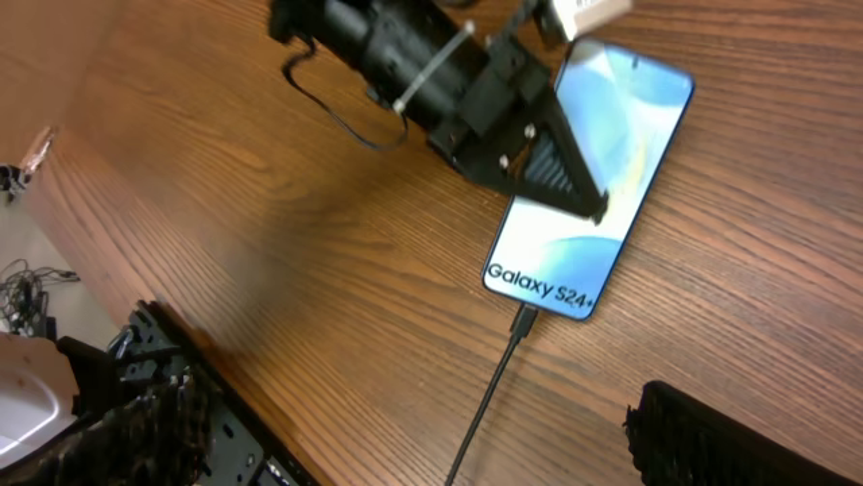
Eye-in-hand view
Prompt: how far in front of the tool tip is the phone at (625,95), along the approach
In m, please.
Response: 0.202 m from the fingertips.

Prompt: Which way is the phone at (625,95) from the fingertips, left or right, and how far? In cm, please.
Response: 11.7 cm to the right, roughly.

